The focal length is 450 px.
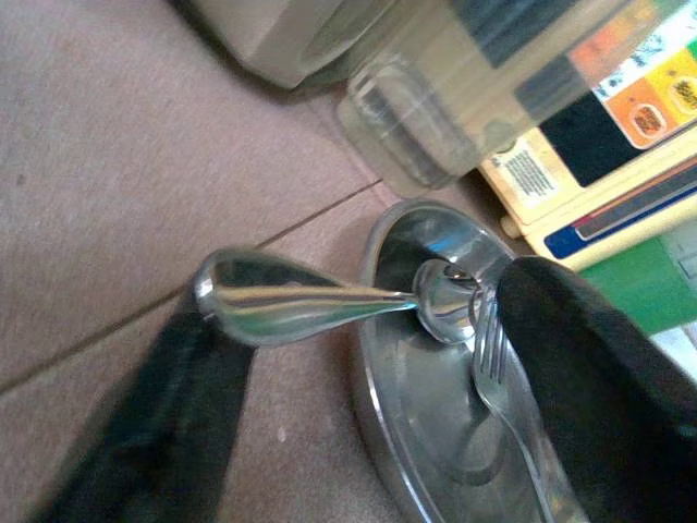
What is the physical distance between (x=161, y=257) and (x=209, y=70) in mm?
98

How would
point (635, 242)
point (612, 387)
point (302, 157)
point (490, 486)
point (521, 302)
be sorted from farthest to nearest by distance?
1. point (635, 242)
2. point (302, 157)
3. point (490, 486)
4. point (521, 302)
5. point (612, 387)

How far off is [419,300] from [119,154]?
0.406 ft

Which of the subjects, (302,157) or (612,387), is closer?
(612,387)

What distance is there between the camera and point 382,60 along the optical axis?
0.700ft

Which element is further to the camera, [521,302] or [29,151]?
[29,151]

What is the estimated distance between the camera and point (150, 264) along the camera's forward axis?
5.01 inches

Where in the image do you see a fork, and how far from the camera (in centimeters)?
(508, 403), 19.8 centimeters

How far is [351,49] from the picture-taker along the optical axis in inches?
7.78

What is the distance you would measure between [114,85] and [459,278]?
0.157 meters

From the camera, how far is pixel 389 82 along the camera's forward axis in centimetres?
21.8

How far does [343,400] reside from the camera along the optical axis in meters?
0.148

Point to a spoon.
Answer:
(327, 300)

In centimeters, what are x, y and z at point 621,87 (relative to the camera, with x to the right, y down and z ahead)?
(14.3, -9.0, 22.6)

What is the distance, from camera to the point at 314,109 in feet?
0.745

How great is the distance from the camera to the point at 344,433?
142 mm

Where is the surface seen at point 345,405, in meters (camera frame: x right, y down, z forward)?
(-0.001, 0.049, 0.147)

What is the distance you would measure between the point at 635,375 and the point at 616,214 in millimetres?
229

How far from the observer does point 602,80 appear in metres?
0.228
